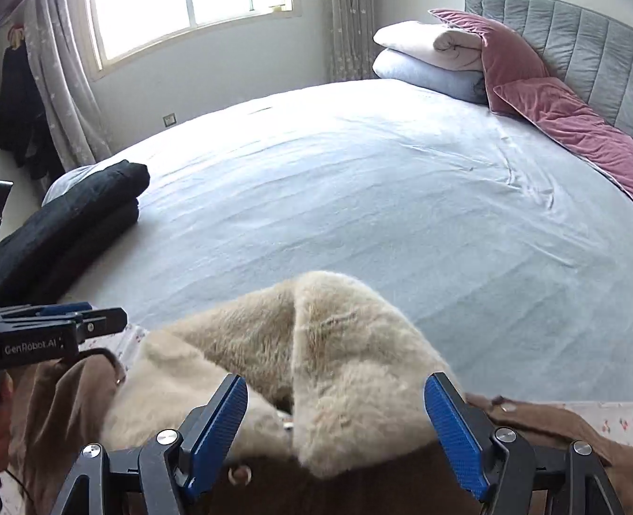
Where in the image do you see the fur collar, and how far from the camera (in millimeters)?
[327, 361], 187 millimeters

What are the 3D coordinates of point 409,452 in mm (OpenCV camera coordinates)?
(60, 125, 153)

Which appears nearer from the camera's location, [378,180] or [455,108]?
[378,180]

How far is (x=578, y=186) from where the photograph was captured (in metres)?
0.47

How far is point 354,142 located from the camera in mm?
596

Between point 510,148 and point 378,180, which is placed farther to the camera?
point 510,148

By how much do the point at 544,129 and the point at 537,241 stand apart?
659 millimetres

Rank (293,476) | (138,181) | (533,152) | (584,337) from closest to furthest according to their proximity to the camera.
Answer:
1. (293,476)
2. (584,337)
3. (138,181)
4. (533,152)

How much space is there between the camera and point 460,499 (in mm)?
129

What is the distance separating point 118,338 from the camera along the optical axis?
29.0 cm

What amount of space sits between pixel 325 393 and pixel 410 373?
5.7cm

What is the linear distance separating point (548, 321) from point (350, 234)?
269 millimetres

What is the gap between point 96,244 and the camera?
411 millimetres

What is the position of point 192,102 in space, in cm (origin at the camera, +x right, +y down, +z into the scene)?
(-84.3, -107.6, 166.9)

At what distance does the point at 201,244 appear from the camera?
39.7cm

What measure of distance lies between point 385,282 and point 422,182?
23.7 centimetres

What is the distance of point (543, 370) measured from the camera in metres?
0.21

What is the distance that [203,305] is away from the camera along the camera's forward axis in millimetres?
317
